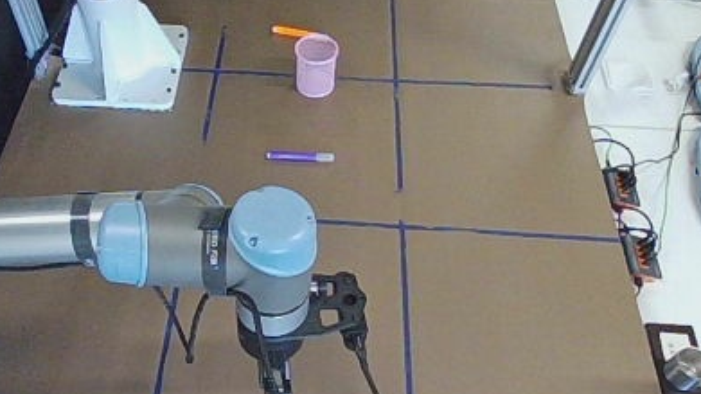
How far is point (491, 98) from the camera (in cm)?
143.9
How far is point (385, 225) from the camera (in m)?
1.238
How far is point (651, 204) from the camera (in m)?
1.397
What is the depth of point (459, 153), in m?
1.348
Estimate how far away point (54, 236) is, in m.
0.711
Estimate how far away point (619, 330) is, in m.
1.116
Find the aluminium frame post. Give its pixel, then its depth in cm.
(577, 80), 141.1 cm
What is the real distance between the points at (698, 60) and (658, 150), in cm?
32.1
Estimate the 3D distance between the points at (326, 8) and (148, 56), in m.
0.461
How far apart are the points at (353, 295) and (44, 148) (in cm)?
88.5
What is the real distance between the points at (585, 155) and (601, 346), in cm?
43.1
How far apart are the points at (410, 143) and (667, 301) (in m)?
0.574
